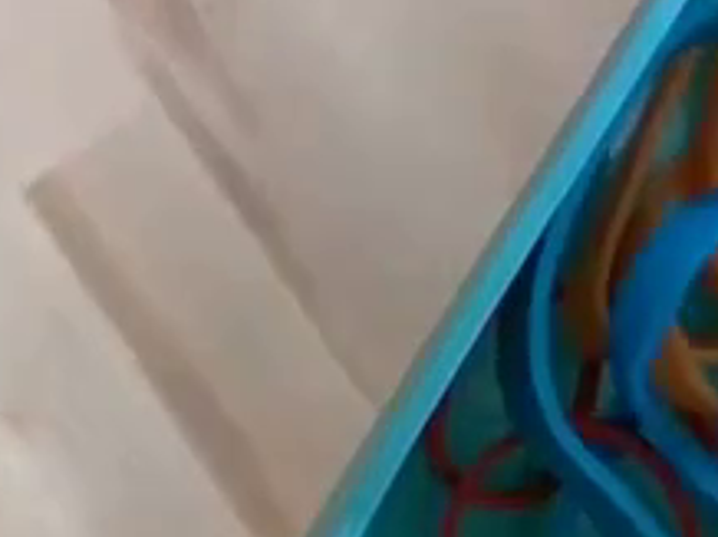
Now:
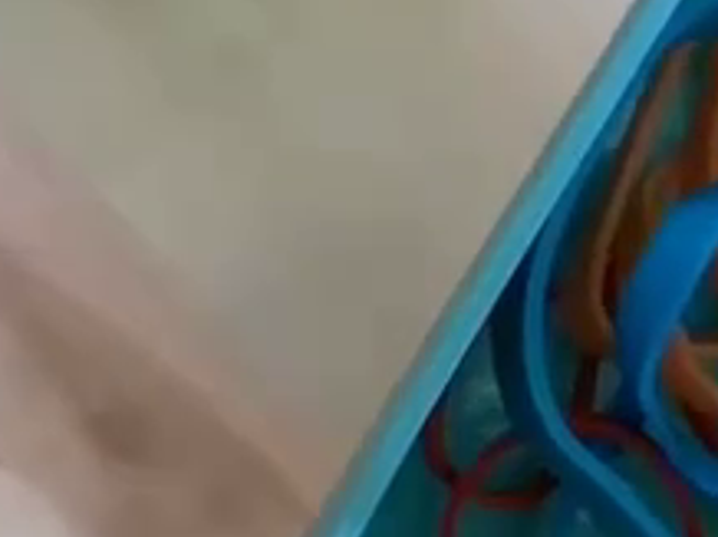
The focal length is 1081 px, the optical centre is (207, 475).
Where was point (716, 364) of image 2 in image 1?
moved
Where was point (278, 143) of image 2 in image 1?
out of view
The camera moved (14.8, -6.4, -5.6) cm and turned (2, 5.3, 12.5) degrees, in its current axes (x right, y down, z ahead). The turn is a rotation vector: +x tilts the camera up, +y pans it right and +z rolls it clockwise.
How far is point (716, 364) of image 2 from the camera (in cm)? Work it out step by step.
In image 1: it moved, so can't triangulate
Depth by eye ≈ 13.2 cm
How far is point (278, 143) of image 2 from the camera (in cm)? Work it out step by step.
In image 1: out of view, so can't triangulate
Depth by eye ≈ 19.2 cm
